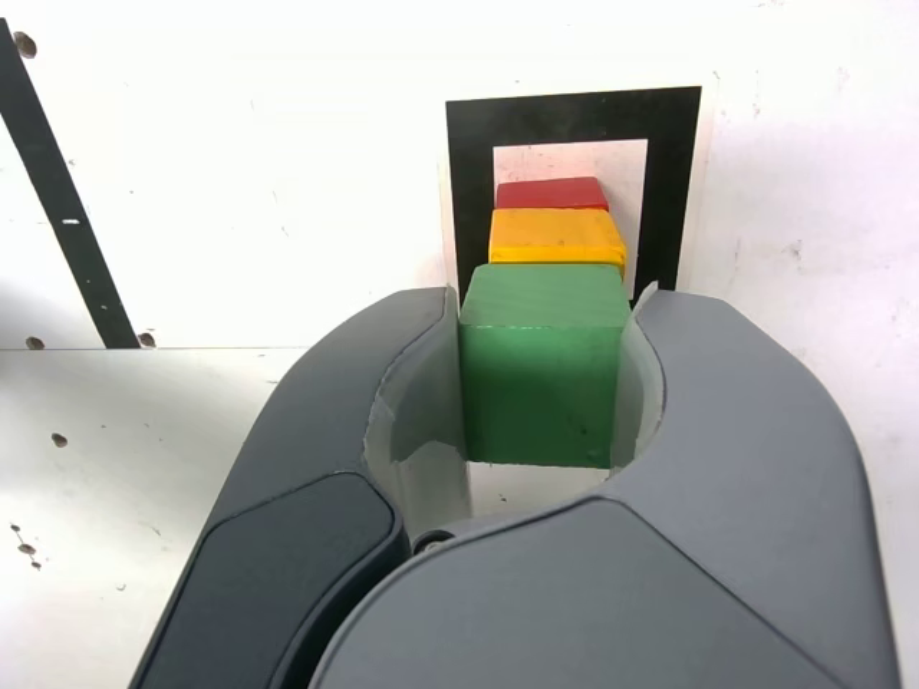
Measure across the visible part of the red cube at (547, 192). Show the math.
Actual size ≈ 4.0 cm
Opposite edges: (497, 192), (602, 193)
Apparent size = sqrt((602 - 497)^2 + (193 - 192)^2) = 105 px
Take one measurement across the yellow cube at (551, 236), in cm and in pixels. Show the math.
Actual size ≈ 3.9 cm
Opposite edges: (491, 232), (623, 242)
Apparent size = sqrt((623 - 491)^2 + (242 - 232)^2) = 132 px
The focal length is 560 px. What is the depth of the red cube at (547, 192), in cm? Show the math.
Distance from the camera = focal length * actual size / apparent size = 560 * 4.0 / 105 = 21.3 cm
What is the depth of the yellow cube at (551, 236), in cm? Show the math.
Distance from the camera = focal length * actual size / apparent size = 560 * 3.9 / 132 = 16.5 cm
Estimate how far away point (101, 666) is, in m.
0.46
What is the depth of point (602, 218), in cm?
18.2
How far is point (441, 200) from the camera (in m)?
0.24
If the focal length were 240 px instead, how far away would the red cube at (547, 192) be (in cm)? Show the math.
Distance from the camera = focal length * actual size / apparent size = 240 * 4.0 / 105 = 9.1 cm
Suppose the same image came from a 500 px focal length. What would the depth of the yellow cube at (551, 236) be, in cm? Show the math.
Distance from the camera = focal length * actual size / apparent size = 500 * 3.9 / 132 = 14.8 cm
